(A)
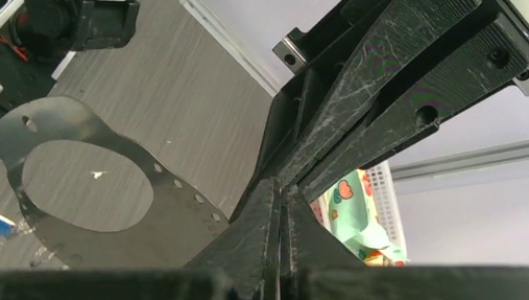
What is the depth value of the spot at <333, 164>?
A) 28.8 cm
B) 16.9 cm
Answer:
B
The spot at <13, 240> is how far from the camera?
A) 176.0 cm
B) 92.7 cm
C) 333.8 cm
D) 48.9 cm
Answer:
D
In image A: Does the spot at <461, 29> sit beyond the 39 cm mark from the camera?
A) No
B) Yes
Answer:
A
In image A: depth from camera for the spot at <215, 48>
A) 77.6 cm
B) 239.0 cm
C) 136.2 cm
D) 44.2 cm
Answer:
A
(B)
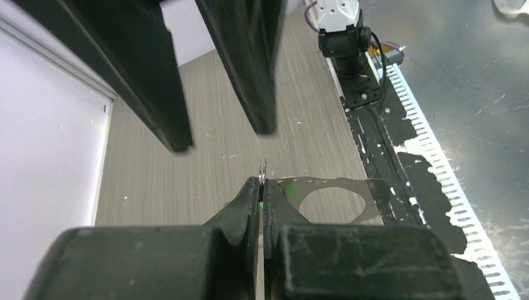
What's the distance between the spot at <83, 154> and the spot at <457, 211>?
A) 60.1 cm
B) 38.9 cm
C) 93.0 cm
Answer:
C
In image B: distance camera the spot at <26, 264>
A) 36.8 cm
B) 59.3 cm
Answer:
B
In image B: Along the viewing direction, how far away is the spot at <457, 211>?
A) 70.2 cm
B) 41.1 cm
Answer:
B
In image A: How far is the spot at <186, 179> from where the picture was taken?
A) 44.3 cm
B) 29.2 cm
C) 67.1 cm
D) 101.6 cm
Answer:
C
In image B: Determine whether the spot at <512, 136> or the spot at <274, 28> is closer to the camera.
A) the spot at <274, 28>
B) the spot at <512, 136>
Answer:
A
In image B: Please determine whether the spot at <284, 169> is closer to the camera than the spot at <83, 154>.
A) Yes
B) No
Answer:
A
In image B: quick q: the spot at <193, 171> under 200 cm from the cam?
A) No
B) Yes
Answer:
B
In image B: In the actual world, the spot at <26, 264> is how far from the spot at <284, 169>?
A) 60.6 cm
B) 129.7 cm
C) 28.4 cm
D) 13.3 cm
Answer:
A
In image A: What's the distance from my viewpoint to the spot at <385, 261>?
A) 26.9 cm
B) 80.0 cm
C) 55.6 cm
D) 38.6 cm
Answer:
B
